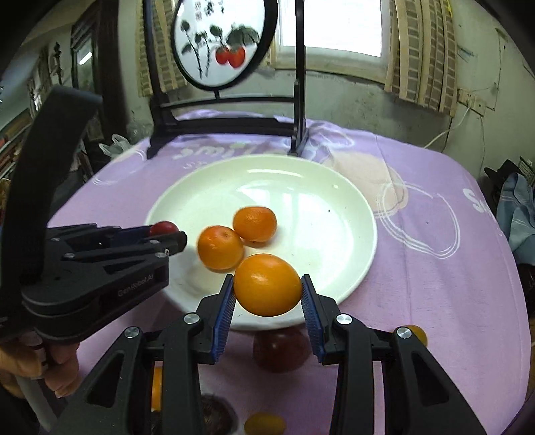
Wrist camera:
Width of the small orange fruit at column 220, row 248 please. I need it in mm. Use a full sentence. From the image, the width of the small orange fruit at column 220, row 248 is estimated at 43 mm.
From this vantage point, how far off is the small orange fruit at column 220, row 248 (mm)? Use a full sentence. The z-distance from the camera to the small orange fruit at column 220, row 248 is 175 mm.
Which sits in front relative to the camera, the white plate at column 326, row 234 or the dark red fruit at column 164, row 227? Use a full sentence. Depth-wise, of the white plate at column 326, row 234 and the dark red fruit at column 164, row 227, the nearer is the dark red fruit.
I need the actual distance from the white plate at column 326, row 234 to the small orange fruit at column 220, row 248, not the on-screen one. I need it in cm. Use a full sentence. The direct distance between the white plate at column 326, row 234 and the small orange fruit at column 220, row 248 works out to 11.8 cm.
